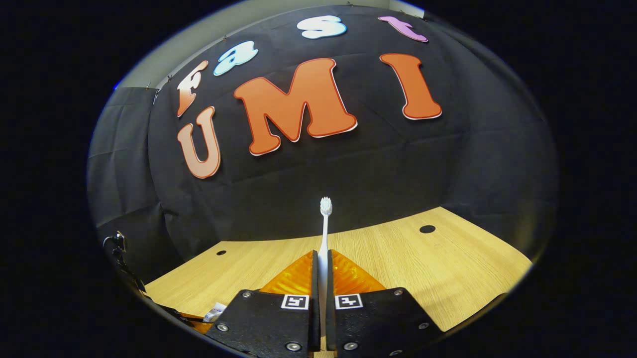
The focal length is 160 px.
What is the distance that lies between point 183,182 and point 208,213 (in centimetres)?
22.5

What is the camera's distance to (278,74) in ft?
1.281

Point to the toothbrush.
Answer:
[324, 228]

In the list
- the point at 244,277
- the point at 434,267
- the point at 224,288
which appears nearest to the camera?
the point at 434,267

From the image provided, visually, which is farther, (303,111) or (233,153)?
(233,153)

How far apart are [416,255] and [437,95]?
582mm

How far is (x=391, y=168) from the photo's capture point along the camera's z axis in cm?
49.2

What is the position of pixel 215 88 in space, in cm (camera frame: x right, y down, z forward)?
(-40.7, -42.2, 41.8)

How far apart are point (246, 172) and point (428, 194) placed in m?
0.695

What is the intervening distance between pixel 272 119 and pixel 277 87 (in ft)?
0.401

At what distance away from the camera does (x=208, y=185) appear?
586mm

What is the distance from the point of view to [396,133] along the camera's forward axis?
1.446 ft

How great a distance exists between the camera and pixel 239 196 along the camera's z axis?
59.0cm

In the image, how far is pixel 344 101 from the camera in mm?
417

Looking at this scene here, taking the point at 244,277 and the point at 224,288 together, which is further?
the point at 244,277

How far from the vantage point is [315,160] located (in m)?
0.506

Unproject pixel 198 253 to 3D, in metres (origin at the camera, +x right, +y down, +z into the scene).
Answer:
(-0.605, 0.399, 0.554)

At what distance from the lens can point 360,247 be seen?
0.470 m
